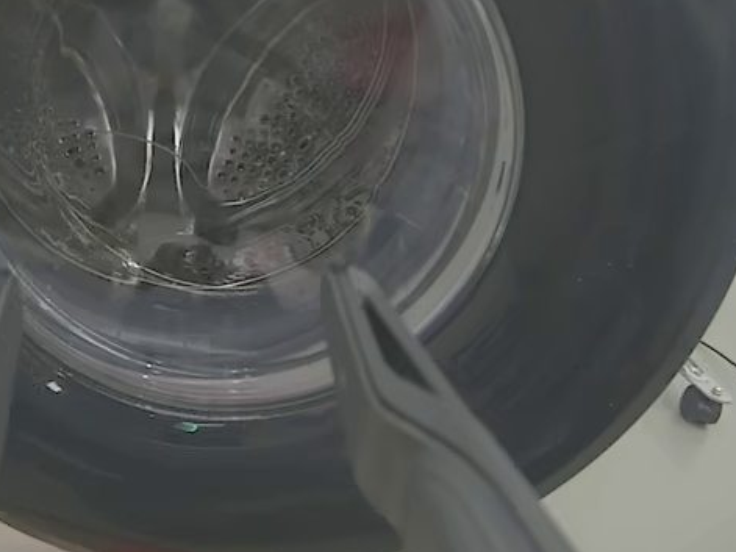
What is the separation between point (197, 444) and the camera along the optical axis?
0.437 metres

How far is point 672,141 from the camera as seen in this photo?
37.5 cm

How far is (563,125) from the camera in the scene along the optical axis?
1.280 ft

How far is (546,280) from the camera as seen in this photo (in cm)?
41.2

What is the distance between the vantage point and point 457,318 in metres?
0.429

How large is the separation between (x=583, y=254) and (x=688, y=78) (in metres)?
0.090

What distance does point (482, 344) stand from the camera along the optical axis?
0.425 metres

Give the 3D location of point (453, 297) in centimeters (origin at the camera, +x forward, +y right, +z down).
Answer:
(43.0, 4.3, 1.1)

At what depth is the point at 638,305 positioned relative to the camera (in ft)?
1.303

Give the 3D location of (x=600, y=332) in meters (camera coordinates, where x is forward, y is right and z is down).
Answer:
(0.405, 0.107, 0.026)

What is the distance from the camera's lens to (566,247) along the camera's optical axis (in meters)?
0.406
